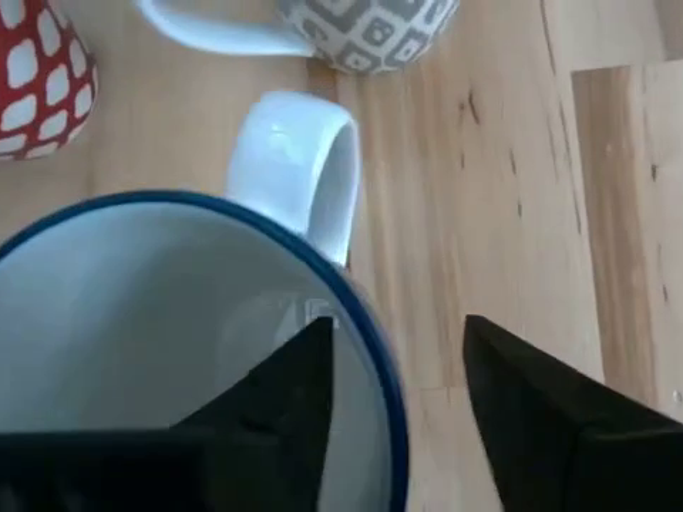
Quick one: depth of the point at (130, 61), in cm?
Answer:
19.7 centimetres.
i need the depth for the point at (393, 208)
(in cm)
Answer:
17.6 centimetres.
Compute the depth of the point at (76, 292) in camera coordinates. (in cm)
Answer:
9.4 centimetres.
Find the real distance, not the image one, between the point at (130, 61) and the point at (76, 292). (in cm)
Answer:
14.1 centimetres.
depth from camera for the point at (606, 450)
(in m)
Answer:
0.053 metres.
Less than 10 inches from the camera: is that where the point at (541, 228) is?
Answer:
Yes.
